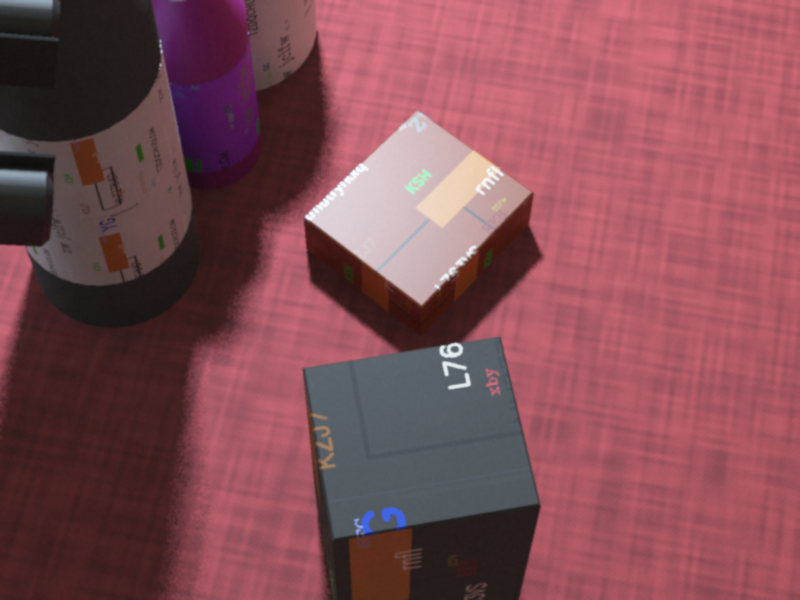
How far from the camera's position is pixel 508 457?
22.25 inches

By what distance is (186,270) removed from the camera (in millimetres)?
729

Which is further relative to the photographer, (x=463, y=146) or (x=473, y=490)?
(x=463, y=146)

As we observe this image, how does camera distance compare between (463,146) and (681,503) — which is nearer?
(681,503)

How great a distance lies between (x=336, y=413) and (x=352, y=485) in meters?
0.03

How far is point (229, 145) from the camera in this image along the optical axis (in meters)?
0.74

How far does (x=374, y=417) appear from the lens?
0.57 m

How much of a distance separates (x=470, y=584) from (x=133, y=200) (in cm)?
20.2

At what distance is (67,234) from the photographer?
25.96 inches

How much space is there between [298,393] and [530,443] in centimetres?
10.4

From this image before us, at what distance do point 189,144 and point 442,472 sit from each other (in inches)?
9.51

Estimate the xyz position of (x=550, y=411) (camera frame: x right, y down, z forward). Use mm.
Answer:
(66, 49, 714)

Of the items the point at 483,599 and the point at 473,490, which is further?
the point at 483,599

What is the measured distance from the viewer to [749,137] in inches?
30.85

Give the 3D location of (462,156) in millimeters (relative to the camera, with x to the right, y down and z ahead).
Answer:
(29, -66, 742)

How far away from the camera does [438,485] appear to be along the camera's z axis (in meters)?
0.56

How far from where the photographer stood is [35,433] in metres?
0.71
